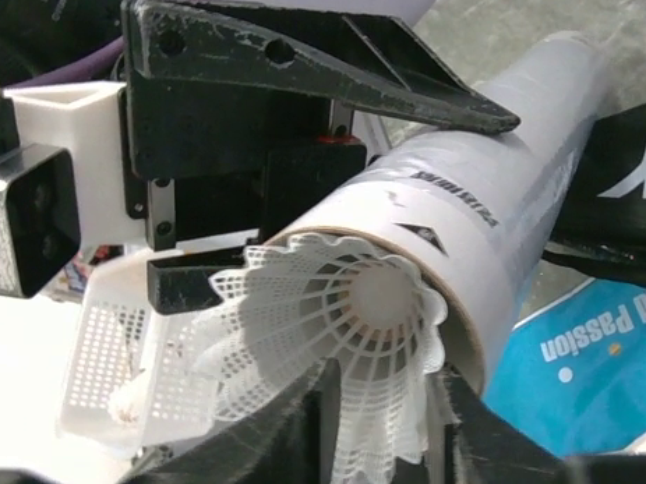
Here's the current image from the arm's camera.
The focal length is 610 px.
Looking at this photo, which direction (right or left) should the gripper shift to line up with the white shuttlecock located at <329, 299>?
left
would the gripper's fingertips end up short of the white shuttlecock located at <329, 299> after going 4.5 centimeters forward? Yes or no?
no
